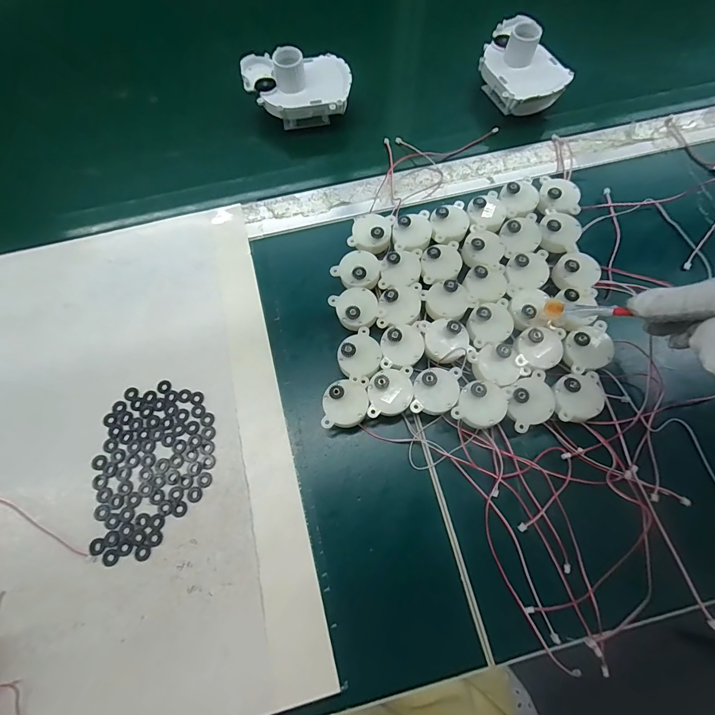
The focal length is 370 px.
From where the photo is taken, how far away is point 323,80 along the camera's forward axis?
360 millimetres

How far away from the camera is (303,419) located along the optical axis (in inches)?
10.98

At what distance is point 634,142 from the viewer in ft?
1.186

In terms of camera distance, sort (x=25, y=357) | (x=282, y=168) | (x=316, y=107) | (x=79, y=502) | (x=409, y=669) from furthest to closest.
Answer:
(x=282, y=168) > (x=316, y=107) > (x=25, y=357) > (x=79, y=502) > (x=409, y=669)

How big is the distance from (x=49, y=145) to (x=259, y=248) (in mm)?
1096

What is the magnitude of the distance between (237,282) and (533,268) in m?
0.244

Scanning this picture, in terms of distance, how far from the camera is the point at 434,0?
0.604m

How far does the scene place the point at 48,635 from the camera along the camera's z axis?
23.5 cm

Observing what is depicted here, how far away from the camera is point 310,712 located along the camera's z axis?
22.3 cm

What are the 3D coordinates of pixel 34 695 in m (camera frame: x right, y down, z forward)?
(-0.196, 0.205, 0.224)

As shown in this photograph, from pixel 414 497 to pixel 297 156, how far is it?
978mm

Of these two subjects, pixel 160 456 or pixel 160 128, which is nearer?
pixel 160 456

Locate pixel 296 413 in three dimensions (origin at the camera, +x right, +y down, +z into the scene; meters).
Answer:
(-0.046, 0.043, 0.281)

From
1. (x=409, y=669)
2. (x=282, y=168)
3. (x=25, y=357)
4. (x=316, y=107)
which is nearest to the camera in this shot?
(x=409, y=669)

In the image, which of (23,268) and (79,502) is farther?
(23,268)

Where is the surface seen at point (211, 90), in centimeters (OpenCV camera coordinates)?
(-34.1, -62.5, 86.5)

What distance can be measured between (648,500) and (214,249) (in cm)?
38.8

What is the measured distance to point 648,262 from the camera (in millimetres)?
316

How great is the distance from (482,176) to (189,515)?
0.381m

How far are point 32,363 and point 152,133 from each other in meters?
0.976

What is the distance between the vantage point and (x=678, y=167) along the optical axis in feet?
1.138

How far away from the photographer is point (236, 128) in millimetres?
930

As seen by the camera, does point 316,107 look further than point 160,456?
Yes
